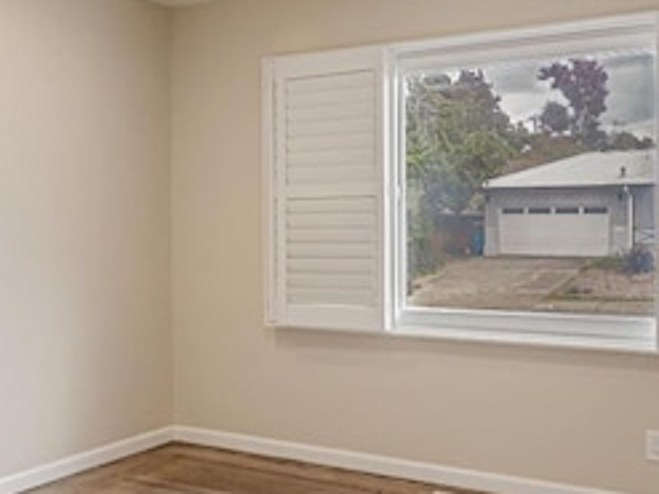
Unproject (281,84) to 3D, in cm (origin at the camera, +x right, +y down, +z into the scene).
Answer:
(-26, -86, 440)

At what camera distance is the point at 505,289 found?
13.3 feet

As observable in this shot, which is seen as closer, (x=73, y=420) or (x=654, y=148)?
(x=654, y=148)

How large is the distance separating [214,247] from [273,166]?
61cm

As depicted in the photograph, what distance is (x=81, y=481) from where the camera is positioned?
4.11 meters

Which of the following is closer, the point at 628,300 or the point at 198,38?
the point at 628,300

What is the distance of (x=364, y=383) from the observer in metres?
4.26

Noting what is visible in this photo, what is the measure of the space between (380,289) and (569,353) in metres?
0.95

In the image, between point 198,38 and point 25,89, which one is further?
point 198,38

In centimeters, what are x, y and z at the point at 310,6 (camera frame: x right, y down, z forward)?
(-10, -126, 437)

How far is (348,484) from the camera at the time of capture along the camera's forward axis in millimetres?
4071

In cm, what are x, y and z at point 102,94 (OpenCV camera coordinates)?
(-119, -80, 437)

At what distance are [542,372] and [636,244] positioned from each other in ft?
2.30

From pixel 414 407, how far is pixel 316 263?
0.88 metres

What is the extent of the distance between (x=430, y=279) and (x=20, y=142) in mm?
2096

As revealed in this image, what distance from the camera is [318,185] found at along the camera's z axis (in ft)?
14.2

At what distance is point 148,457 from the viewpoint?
4.55 m

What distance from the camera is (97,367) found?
4.39 meters

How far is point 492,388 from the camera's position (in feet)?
12.9

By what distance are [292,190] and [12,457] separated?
6.17 ft

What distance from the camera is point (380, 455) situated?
4.22 meters
